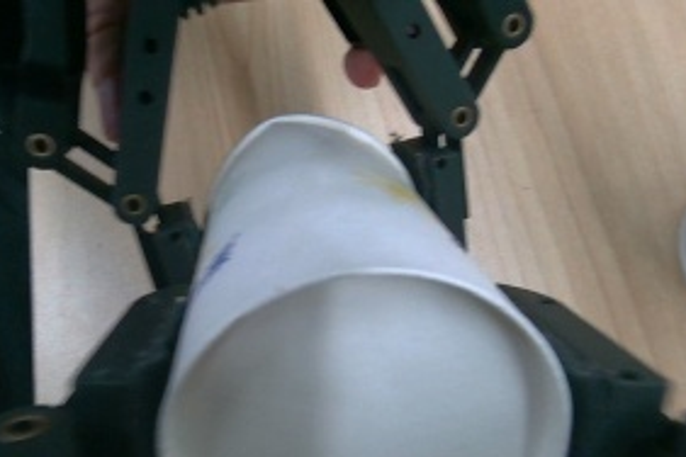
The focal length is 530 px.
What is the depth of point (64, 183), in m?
0.227
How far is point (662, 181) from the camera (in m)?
0.215
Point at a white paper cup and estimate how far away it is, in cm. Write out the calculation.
Pixel: (363, 424)
Edges: (185, 325), (568, 417)
Span in the image = √((568 - 185)² + (417 - 325)²) = 394 px
Real span ≈ 5.3 cm
Depth = focal length · real span / span in the image = 530 · 5.3 / 394 = 7.1 cm
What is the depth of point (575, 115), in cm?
22.5
